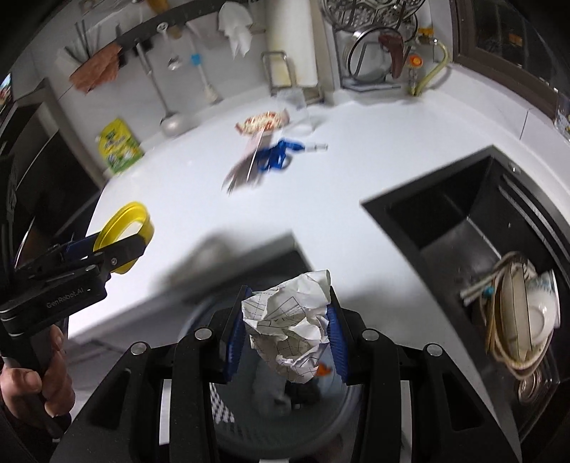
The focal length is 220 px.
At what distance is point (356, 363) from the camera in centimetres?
6.5

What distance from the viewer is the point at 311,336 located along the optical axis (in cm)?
9.6

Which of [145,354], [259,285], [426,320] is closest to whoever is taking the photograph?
[145,354]

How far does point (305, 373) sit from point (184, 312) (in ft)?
0.94

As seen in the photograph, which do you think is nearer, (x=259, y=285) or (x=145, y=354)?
(x=145, y=354)

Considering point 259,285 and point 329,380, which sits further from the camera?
point 329,380

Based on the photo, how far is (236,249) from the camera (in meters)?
0.27

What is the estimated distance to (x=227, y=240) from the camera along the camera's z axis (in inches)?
11.02

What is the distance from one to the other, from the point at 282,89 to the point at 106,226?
2.001 feet

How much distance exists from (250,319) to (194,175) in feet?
1.28

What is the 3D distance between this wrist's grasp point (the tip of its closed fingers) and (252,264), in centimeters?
16.4

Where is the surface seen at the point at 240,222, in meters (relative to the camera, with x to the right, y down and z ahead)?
(-0.062, -0.027, 0.293)

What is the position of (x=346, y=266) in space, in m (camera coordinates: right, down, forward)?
(0.064, 0.025, 0.226)

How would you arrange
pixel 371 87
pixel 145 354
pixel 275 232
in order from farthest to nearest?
pixel 371 87, pixel 275 232, pixel 145 354

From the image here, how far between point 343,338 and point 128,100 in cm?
79.2

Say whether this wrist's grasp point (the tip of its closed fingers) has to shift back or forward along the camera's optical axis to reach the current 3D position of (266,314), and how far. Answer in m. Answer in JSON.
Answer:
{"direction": "back", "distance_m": 0.034}

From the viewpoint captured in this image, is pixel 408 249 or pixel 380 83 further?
pixel 380 83

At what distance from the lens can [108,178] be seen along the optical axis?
566 millimetres

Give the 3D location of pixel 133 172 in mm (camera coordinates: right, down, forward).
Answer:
(-459, -211, 518)

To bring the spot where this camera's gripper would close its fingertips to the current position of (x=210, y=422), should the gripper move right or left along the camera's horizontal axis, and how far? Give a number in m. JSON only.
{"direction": "left", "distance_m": 0.022}

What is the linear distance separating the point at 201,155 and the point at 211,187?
152mm

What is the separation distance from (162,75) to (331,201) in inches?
25.08

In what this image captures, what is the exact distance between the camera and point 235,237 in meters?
0.28

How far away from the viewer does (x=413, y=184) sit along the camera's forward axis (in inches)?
10.76

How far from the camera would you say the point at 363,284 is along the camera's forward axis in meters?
0.21

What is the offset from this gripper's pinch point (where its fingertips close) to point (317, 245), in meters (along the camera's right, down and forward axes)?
(0.035, -0.034, 0.119)

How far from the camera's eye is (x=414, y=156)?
309 millimetres
